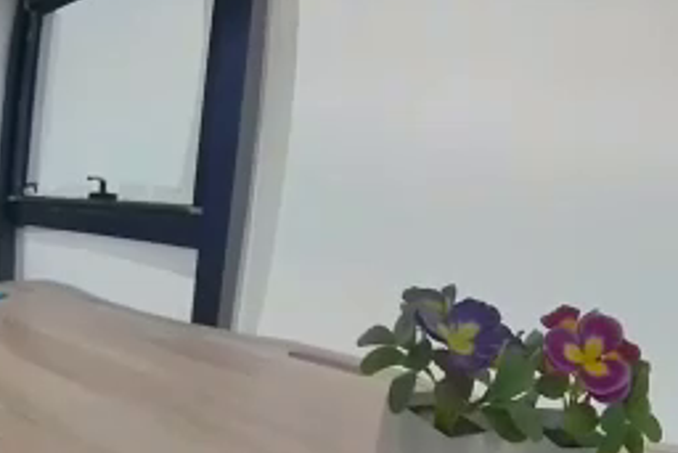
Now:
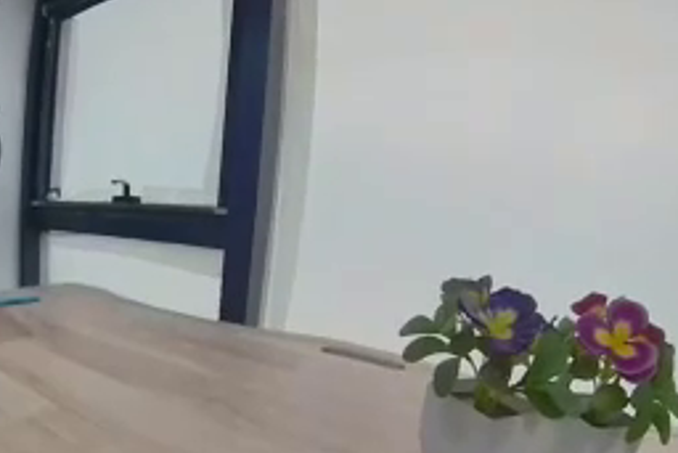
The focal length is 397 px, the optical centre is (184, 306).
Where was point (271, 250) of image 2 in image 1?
[245, 252]
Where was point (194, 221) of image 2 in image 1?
[169, 219]
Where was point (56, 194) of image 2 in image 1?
[33, 189]
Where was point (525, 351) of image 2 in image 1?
[487, 366]
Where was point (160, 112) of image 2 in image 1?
[138, 110]
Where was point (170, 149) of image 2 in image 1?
[147, 147]
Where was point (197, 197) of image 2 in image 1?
[173, 196]
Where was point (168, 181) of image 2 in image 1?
[144, 179]
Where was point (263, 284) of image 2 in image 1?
[236, 286]
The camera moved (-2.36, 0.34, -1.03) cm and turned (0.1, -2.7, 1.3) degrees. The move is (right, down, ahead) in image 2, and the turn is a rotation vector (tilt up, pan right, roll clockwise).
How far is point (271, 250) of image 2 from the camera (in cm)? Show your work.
Same point in image 1: (245, 252)
Lens distortion: small
Corrected for the turn = (245, 252) rotated by (-0.1, 2.7, -1.3) degrees = (263, 251)
Disparity in x = 263 − 271 = -8 px, too small to triangulate
Depth by eye ≈ 98.9 cm
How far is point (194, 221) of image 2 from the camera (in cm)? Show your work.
Same point in image 1: (169, 219)
Lens distortion: small
Corrected for the turn = (169, 219) rotated by (-0.1, 2.7, -1.3) degrees = (186, 220)
Disparity in x = 186 − 194 = -8 px, too small to triangulate
Depth by eye ≈ 105.1 cm
